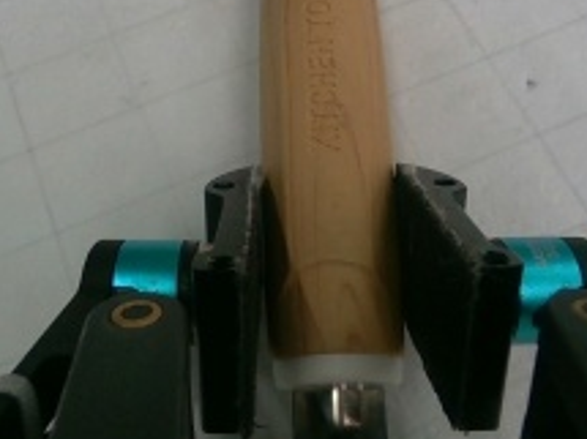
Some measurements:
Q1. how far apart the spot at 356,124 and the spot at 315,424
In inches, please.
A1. The distance is about 1.7 inches.

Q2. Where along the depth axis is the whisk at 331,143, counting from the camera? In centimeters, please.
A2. Somewhere near 8.9 centimeters.

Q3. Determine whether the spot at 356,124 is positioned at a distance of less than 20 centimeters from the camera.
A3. Yes.

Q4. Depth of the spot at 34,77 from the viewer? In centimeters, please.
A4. Somewhere near 12.4 centimeters.

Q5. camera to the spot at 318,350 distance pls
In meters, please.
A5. Depth: 0.083 meters.

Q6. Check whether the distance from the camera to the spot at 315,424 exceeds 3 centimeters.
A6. Yes.

